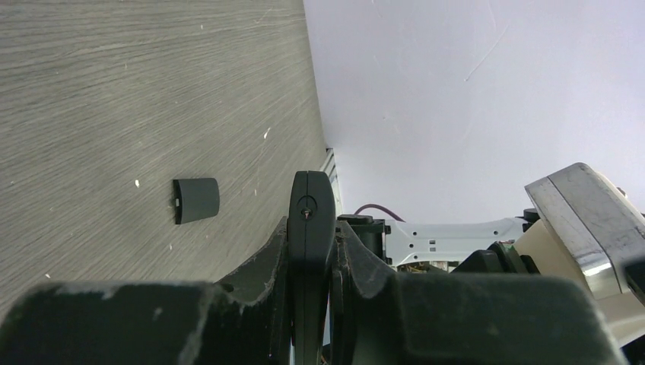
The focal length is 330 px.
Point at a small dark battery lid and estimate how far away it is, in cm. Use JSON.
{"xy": [195, 190], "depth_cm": 29.4}
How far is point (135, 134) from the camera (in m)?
0.240
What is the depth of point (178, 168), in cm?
28.3
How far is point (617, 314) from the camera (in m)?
0.186
